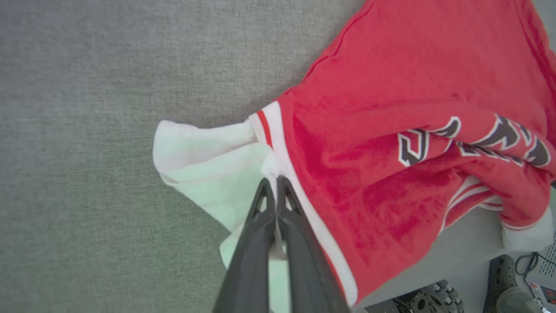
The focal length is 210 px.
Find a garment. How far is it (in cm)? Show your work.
Location: (408, 136)
Edges: (334, 40), (402, 269)
Apparent size = √((402 - 334)² + (269 - 40)²) = 239 px
Real size ≈ 15.0 cm
Depth = focal length · real size / apparent size = 210 · 15.0 / 239 = 13.2 cm
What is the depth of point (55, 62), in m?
0.10
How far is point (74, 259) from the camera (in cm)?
10.7
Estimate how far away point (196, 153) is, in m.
0.10
